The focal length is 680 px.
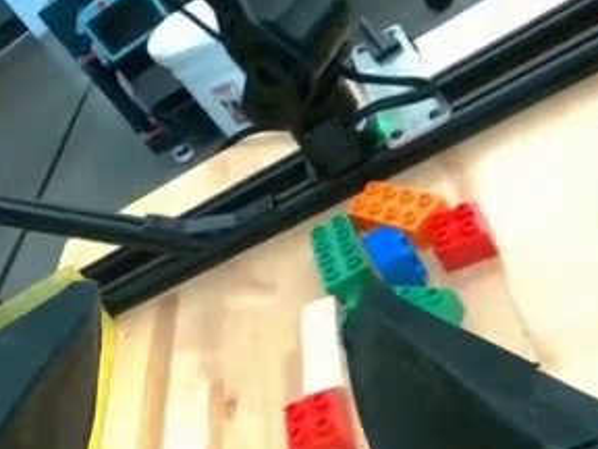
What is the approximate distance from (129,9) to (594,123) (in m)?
2.257

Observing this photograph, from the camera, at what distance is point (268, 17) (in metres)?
0.446

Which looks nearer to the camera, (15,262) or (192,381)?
(192,381)

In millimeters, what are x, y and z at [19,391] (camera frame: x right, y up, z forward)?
(-28, -17, 64)

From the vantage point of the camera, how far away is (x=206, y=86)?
218.2cm

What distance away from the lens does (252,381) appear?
1.486 ft

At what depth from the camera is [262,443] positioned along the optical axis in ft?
1.347

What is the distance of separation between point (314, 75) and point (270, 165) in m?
0.147

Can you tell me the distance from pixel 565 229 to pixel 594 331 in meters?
0.074

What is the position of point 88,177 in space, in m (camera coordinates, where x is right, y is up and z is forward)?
(-0.988, 0.218, 3.042)

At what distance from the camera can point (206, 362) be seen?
0.490 m

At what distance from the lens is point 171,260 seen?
0.580 meters

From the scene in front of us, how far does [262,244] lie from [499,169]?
18.7 cm

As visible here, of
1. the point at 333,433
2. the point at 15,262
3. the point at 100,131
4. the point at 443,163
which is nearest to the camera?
the point at 333,433

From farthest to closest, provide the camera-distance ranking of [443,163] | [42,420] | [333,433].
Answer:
[443,163], [333,433], [42,420]

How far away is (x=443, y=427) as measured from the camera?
82mm

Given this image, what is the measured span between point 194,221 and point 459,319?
24.4 centimetres

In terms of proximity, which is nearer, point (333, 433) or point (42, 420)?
point (42, 420)

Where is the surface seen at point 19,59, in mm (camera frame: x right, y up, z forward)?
(-2121, 1261, 4800)

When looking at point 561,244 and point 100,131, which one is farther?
point 100,131

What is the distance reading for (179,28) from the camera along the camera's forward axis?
7.130 ft

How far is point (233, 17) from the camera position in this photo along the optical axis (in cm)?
45.4

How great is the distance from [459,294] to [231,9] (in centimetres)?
23.4
